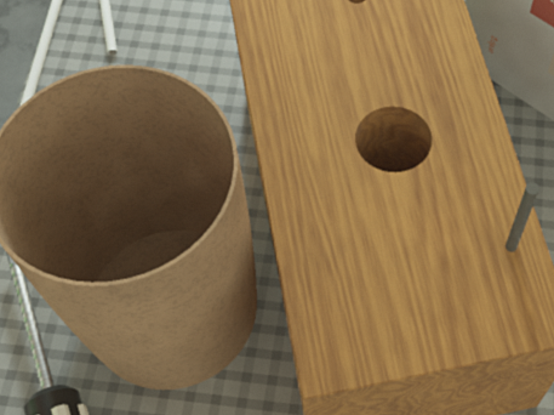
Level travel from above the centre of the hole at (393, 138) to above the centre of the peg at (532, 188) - 5.9 centimeters
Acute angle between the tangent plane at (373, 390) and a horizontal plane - 89°
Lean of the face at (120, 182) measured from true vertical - 2°
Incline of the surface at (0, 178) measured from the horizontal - 90°
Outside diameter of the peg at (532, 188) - 0.4 centimeters
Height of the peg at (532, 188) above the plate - 4.3 centimeters
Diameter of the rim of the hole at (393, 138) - 2.9 centimeters
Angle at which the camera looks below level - 63°
